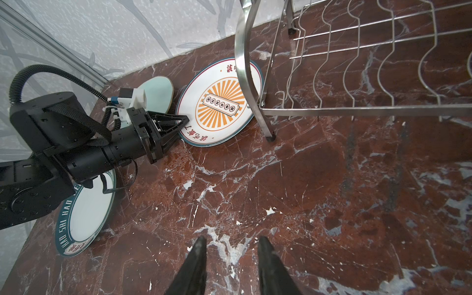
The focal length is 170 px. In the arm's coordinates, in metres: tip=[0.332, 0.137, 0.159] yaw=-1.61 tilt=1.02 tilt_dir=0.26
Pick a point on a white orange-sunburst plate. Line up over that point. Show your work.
White orange-sunburst plate: at (212, 126)
Going straight down, the gripper lands at: (278, 242)
Gap right in the image ≈ -0.103 m
Gap up in the image ≈ 0.193 m
Image right, in the arm's axes = (cos(yaw), sin(yaw)) = (cos(-1.61), sin(-1.61)) = (-0.039, -0.999)
Image up, in the arm's axes = (-sin(yaw), cos(yaw)) = (0.999, -0.039)
Move = gap right × image right + gap up × image up = -0.103 × (-0.039, -0.999) + 0.193 × (0.999, -0.039) = (0.197, 0.095) m
Target = tip + move = (0.332, 0.137) + (0.197, 0.095) = (0.529, 0.232) m
Length of the move = √(0.197² + 0.095²) = 0.219 m
Already lined up (within 0.02 m)? 0.219 ≥ 0.02, so no
